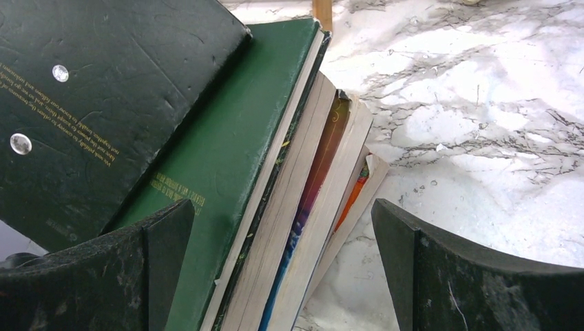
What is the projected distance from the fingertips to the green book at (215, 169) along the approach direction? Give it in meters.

0.027

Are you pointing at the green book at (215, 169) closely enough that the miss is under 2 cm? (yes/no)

no

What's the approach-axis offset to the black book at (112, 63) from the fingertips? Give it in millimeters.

82

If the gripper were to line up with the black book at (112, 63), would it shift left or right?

left

